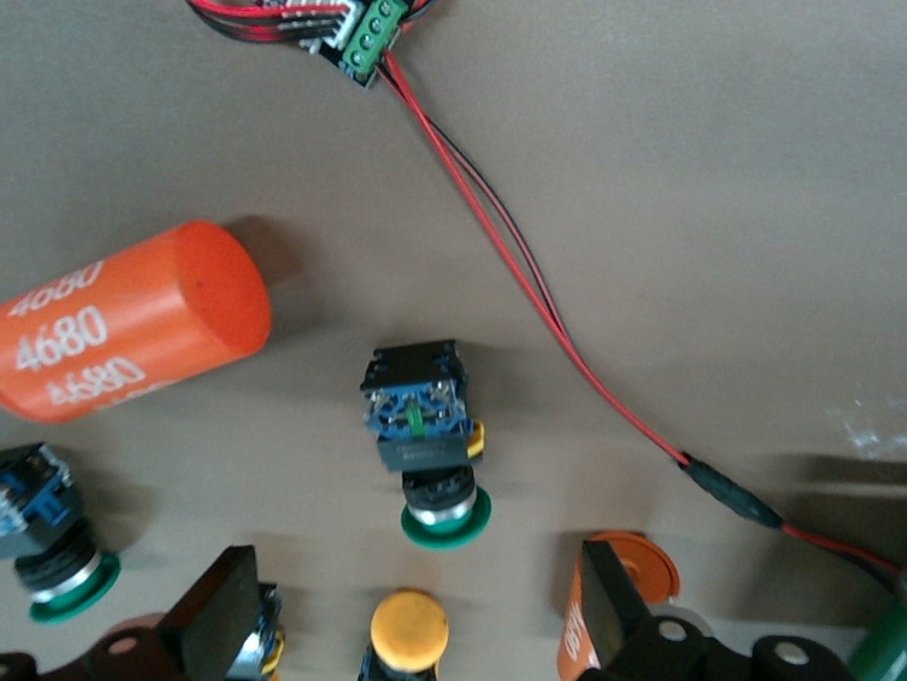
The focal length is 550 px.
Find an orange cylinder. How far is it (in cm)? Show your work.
Location: (172, 308)
Edge pixels: (101, 259), (149, 391)
Apparent span = sqrt((149 - 101)**2 + (391 - 259)**2) = 140 px
Physical span ~ 4.4 cm
Distance = focal length * physical span / apparent span = 550 * 4.4 / 140 = 17.3 cm
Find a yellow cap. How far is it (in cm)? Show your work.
Location: (411, 630)
Edge pixels: (372, 632), (448, 632)
Apparent span = 448 - 372 = 76 px
Physical span ~ 3.8 cm
Distance = focal length * physical span / apparent span = 550 * 3.8 / 76 = 27.5 cm
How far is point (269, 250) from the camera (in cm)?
19.5
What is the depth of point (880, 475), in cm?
23.7
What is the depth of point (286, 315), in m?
0.208
